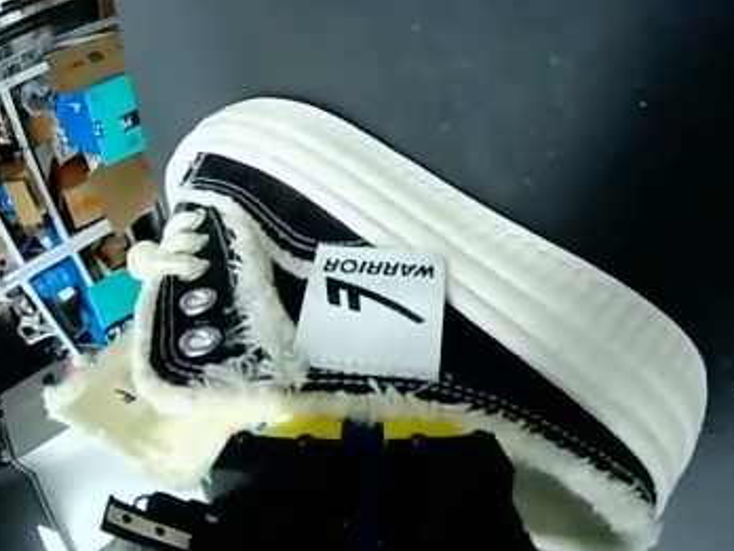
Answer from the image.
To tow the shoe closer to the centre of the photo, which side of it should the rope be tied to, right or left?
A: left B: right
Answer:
A
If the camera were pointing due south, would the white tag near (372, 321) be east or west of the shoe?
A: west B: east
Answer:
B
